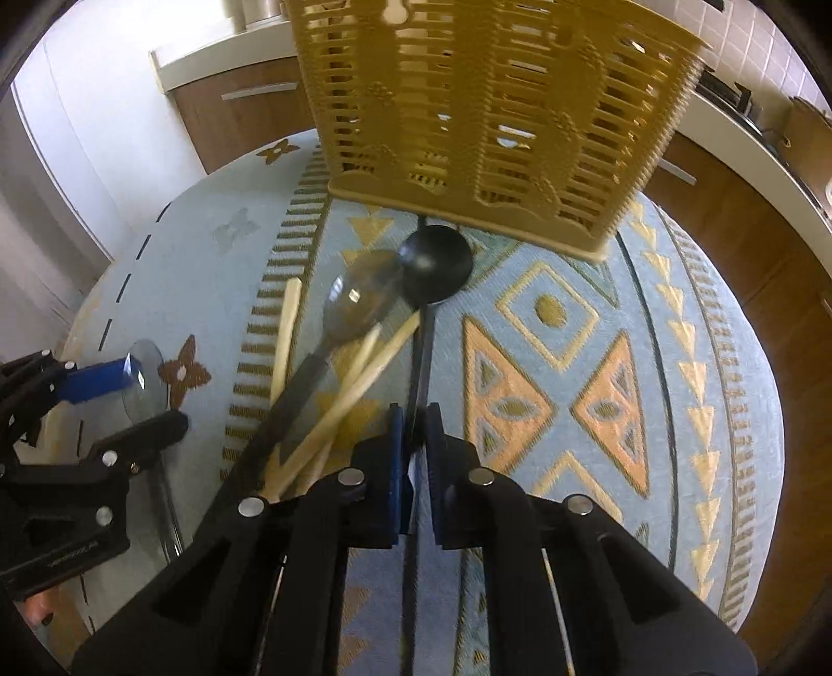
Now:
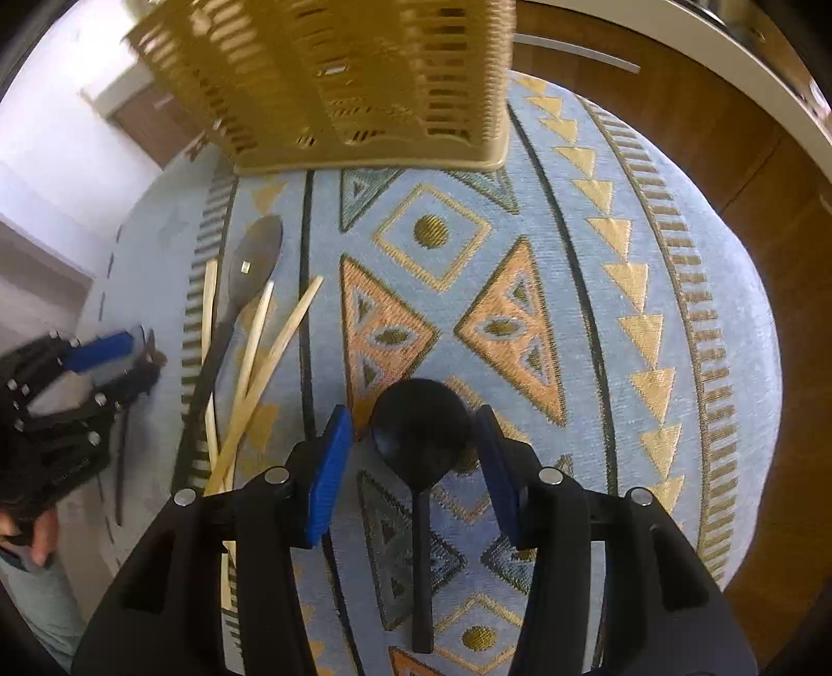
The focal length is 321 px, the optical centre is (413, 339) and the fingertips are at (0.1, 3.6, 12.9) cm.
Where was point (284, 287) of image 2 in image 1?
[394, 334]
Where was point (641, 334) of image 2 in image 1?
[700, 422]
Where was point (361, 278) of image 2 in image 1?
[485, 344]
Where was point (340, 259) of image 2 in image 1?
[463, 319]
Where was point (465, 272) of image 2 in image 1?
[580, 356]
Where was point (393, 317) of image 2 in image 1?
[517, 389]
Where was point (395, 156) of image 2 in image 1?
[516, 228]
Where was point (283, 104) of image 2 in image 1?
[431, 136]
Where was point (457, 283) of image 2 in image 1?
[574, 365]
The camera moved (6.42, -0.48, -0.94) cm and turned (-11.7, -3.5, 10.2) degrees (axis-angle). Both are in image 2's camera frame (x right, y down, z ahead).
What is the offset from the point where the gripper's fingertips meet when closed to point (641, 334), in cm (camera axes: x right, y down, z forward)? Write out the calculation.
Same point in image 1: (700, 422)
Lens distortion: too large to triangulate
Estimated depth ~ 12.4 cm
Right of the camera ~ 10.8 cm
Down from the camera ~ -0.2 cm
Offset = (right, down, depth) - fingertips = (10.8, -0.2, 12.4) - (0.1, 3.6, 12.9) = (10.7, -3.8, -0.5) cm
Between the fingers? no
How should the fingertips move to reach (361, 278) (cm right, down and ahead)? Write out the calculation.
Same point in image 1: (485, 344)
Lens distortion: small
Corrected for the turn = (485, 344) rotated by (11.7, 3.5, -10.2) degrees = (501, 262)
Disparity in x = 501 - 361 = 140 px
Pixels from centre = 501 - 413 = 88 px
Depth = (focal length * move right - pixels from centre * move ahead) / disparity = (321 * 6.42 - 88 * (-0.94)) / 140 = (2060.82 - (-82.72)) / 140 = 2143.54 / 140 = 15.3 cm
Right of the camera = (x - centre x) * depth / focal length = (361 - 413) * 15.3 / 321 = -2.5 cm
Down from the camera = (y - centre y) * depth / focal length = (278 - 339) * 15.3 / 321 = -2.9 cm
Offset = (right, down, depth) - fingertips = (-2.5, -2.9, 15.3) - (0.1, 3.6, 12.9) = (-2.6, -6.5, 2.4) cm
Between the fingers? no
